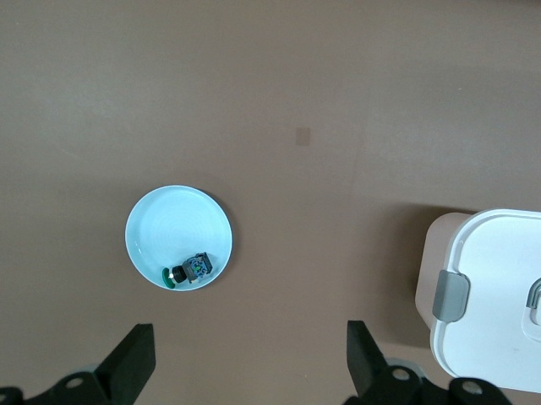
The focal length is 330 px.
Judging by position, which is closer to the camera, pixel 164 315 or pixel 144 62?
pixel 144 62

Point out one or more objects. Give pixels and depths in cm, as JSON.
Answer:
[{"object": "light blue bowl", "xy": [160, 224], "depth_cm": 57.4}]

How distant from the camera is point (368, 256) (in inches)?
22.21

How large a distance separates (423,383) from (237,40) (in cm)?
54.5

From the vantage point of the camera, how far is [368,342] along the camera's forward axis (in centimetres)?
12.6

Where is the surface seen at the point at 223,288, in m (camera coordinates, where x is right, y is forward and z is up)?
(-0.089, 0.585, -0.148)

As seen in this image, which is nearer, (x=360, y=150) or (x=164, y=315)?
(x=360, y=150)

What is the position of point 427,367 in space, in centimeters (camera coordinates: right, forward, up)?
(27.8, 58.7, -29.2)

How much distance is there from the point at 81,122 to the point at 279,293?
452 millimetres

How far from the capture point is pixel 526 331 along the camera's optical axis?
40.6 cm

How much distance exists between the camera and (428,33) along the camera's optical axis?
1.675 feet

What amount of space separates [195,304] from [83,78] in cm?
43.4

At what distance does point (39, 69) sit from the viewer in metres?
0.549

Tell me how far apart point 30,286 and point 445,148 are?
0.777 metres

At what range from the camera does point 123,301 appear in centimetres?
59.8

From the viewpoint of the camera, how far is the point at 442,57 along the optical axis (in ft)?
1.689

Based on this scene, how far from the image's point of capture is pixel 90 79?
1.792 ft

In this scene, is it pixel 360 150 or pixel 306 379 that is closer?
pixel 360 150
